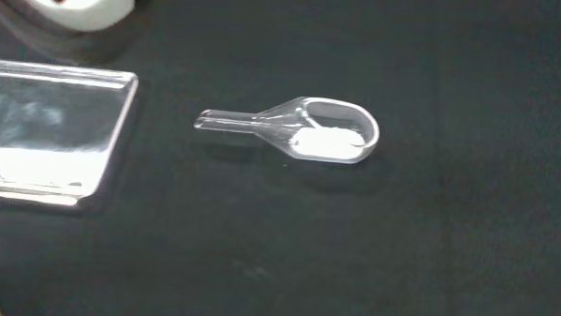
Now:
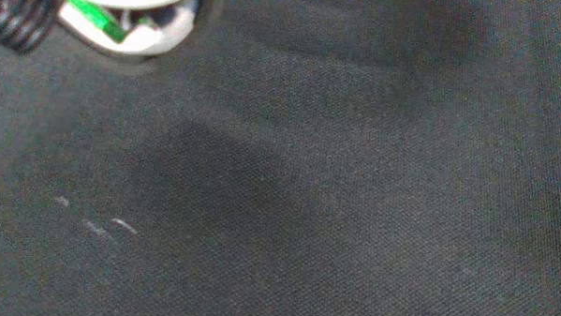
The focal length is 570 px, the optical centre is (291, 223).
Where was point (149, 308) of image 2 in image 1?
[278, 301]
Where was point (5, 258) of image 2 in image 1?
[218, 284]
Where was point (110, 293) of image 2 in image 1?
[262, 296]
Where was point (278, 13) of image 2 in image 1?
[322, 171]
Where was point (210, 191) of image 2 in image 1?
[298, 253]
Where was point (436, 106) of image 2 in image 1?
[398, 210]
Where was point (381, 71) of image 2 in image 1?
[371, 195]
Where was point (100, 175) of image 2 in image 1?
[251, 249]
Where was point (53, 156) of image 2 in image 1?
[231, 241]
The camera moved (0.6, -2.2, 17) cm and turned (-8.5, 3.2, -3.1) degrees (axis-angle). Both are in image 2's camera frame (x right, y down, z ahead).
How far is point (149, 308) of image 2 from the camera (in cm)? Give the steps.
In image 1: (278, 301)
Lens distortion: small
With the camera's turn undone = (278, 301) rotated by (8.5, -3.2, 3.1) degrees = (244, 214)
Shift in x = 244 − 149 = 95 px
Pixels from centre = 244 − 291 = -47 px
Depth = (focal length × move right − pixels from centre × move ahead) / shift = (570 × 0.6 − (-47) × 17) / 95 = (342 − (-799)) / 95 = 1141 / 95 = 12.0 cm
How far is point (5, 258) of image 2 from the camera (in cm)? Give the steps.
In image 1: (218, 284)
Lens distortion: small
With the camera's turn undone = (218, 284) rotated by (8.5, -3.2, 3.1) degrees = (185, 194)
Shift in x = 185 − 5 = 180 px
Pixels from centre = 185 − 291 = -106 px
Depth = (focal length × move right − pixels from centre × move ahead) / shift = (570 × 0.6 − (-106) × 17) / 180 = (342 − (-1802)) / 180 = 2144 / 180 = 11.9 cm
